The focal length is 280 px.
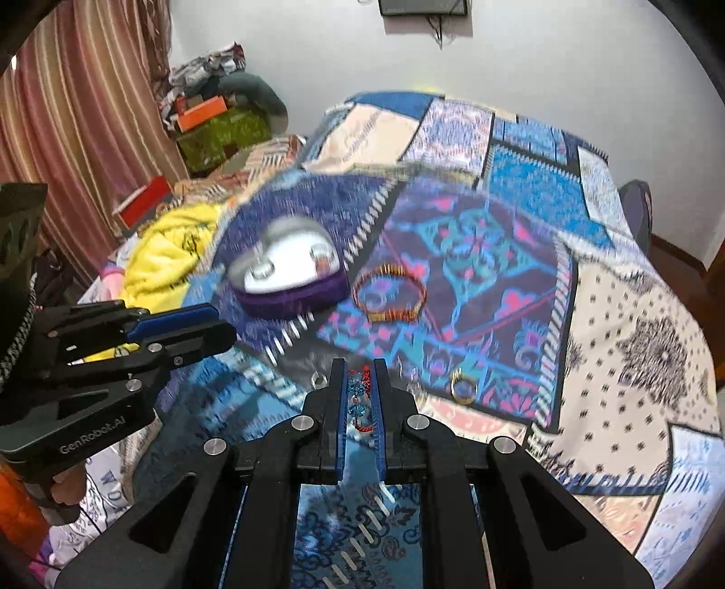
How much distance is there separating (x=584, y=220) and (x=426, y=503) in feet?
1.744

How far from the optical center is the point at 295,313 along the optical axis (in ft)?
0.740

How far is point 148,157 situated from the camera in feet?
4.015

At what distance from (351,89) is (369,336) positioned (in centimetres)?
151.2

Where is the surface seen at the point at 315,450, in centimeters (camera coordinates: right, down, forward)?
(-1.1, 4.2, 6.9)

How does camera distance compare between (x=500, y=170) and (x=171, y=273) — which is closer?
(x=171, y=273)

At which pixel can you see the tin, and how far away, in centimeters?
[290,272], 22.8 centimeters

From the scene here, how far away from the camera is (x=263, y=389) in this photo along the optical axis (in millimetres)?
183

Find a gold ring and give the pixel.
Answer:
[463, 390]

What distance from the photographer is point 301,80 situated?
3.983 ft

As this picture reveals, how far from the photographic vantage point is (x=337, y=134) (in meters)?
0.535

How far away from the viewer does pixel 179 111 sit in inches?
43.22

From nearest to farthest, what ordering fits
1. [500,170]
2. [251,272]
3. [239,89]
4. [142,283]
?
1. [251,272]
2. [142,283]
3. [500,170]
4. [239,89]

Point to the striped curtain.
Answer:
(82, 113)

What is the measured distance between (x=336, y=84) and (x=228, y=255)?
4.651ft

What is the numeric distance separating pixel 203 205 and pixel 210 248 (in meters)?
0.217

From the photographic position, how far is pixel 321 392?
94 mm

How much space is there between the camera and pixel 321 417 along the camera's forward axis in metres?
0.081

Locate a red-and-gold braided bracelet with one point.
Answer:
[390, 294]

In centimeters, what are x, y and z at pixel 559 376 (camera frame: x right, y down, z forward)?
(16.3, 6.0, 17.2)
